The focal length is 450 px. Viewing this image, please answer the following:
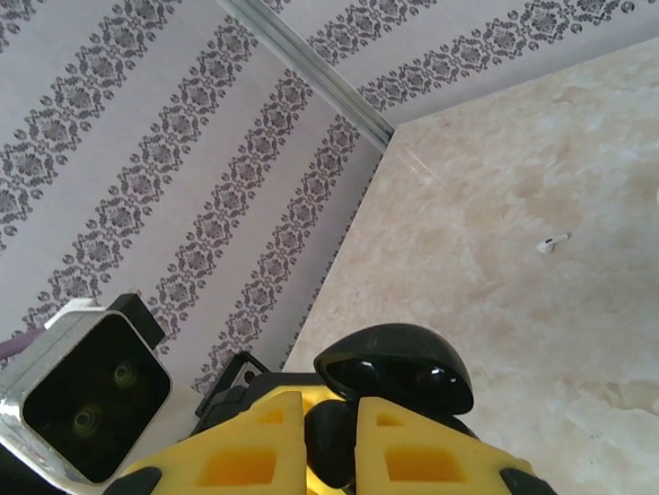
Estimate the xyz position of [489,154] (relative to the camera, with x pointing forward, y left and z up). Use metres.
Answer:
(0.640, -0.231, 0.134)

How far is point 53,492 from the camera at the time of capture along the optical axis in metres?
0.189

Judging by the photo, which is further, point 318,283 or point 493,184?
point 318,283

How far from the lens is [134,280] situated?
27.06 inches

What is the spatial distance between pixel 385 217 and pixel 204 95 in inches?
14.50

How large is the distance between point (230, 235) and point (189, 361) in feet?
0.727

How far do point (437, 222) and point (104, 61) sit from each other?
55.2 cm

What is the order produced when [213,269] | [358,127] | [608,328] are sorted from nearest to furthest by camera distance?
[608,328]
[213,269]
[358,127]

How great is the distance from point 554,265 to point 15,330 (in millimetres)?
689

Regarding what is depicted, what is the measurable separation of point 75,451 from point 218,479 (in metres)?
0.085

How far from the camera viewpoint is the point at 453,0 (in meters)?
0.618

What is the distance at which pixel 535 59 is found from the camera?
63.6 centimetres

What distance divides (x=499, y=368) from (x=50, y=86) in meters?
0.692

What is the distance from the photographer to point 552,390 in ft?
1.312

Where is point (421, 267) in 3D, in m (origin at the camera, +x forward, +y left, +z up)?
(0.623, -0.129, -0.028)

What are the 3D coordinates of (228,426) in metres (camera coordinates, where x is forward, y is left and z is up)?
(0.076, 0.017, -0.031)

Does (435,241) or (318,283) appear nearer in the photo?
(435,241)

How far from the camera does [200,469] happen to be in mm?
63

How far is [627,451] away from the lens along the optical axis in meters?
0.334

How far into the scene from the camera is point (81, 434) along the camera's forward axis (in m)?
0.130

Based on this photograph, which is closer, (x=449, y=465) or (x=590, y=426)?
(x=449, y=465)

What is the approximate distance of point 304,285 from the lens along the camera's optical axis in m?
0.854

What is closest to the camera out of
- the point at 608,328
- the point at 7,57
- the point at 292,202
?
the point at 608,328
